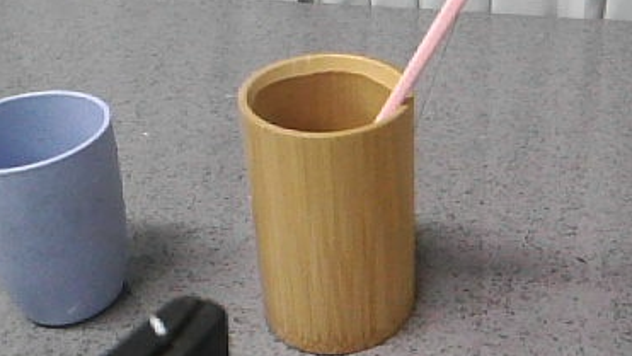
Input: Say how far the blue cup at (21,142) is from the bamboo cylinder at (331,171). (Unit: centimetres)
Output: About 18.6 centimetres
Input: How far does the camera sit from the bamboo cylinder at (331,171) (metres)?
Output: About 0.366 metres
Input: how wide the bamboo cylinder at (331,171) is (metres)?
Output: About 0.076 metres
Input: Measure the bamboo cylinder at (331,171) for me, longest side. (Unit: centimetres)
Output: About 15.0 centimetres
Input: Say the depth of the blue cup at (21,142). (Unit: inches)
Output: About 17.3 inches
